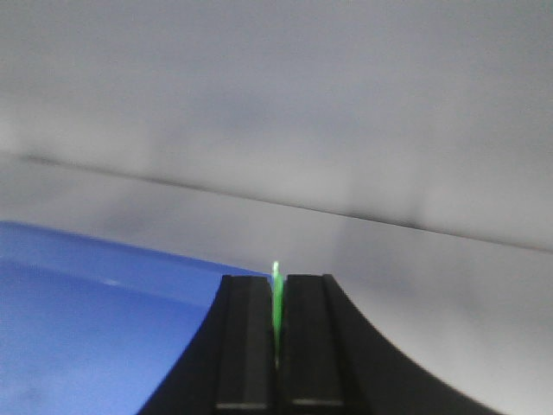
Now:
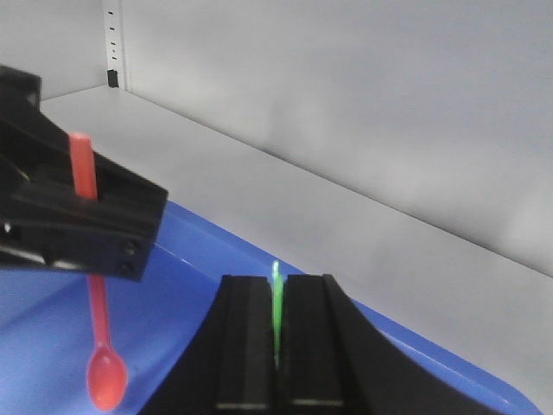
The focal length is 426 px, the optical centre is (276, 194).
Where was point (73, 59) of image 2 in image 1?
out of view
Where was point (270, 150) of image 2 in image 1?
[113, 168]
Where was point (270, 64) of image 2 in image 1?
[91, 96]
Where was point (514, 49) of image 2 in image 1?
[255, 51]
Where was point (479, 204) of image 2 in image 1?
[274, 170]
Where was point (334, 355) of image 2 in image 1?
on the gripper
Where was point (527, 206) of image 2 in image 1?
[303, 163]
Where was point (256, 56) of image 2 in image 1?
[78, 91]
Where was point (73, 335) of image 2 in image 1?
out of view
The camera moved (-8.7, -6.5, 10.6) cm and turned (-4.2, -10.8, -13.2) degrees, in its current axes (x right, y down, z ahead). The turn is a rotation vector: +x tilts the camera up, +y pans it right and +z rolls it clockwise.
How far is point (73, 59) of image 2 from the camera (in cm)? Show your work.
In image 1: out of view, so can't triangulate
Depth ≈ 55.9 cm
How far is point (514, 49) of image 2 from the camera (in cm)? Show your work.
In image 1: (255, 51)
Lens distortion: small
Corrected for the turn = (255, 51) rotated by (4.2, 10.8, 13.2) degrees = (374, 21)
Shift in x = 374 − 514 = -140 px
Pixels from centre = 374 − 276 = 98 px
Depth = (focal length × move right − pixels from centre × move ahead) / shift = (426 × (-8.7) − 98 × 10.6) / (-140) = (-3706.2 − 1038.8) / (-140) = -4745 / (-140) = 33.9 cm
